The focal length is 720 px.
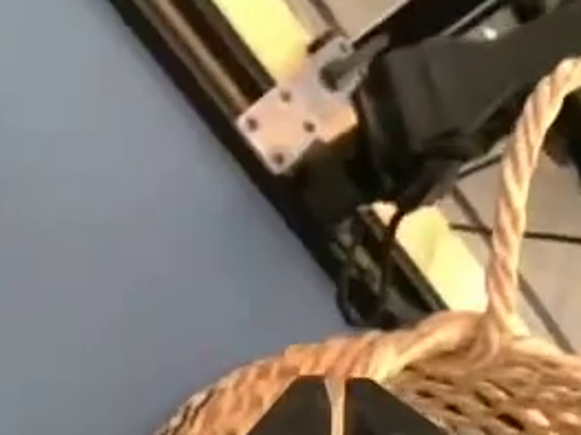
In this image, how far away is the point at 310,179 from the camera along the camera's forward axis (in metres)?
0.52

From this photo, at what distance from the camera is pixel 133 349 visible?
0.40 meters

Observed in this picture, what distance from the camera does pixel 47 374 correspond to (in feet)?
1.18

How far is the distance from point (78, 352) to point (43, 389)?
0.097 ft

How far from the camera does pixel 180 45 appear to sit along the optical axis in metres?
0.52

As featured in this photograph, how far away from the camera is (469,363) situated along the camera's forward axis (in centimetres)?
28.2

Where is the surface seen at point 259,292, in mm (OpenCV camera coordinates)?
(-22, 52, 487)

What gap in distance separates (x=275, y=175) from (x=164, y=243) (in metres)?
0.11

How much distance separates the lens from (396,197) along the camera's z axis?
0.51 metres

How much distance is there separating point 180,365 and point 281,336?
8.9 cm

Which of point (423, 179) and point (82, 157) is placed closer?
point (82, 157)

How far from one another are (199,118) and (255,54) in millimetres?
79

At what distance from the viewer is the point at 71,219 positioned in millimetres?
412

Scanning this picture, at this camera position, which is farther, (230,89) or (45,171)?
(230,89)

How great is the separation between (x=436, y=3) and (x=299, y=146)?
0.66 m

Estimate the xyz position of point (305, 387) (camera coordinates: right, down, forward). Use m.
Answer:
(0.002, 0.024, 0.098)

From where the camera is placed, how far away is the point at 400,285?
1.918 feet

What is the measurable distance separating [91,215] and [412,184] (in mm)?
215

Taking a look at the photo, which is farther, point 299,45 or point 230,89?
point 299,45

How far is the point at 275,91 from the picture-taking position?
0.56 meters

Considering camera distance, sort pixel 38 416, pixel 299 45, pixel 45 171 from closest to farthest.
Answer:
pixel 38 416, pixel 45 171, pixel 299 45

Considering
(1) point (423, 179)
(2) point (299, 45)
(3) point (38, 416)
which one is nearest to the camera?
(3) point (38, 416)

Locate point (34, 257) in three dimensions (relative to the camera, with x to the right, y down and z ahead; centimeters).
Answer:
(-14.0, 2.2, 38.5)
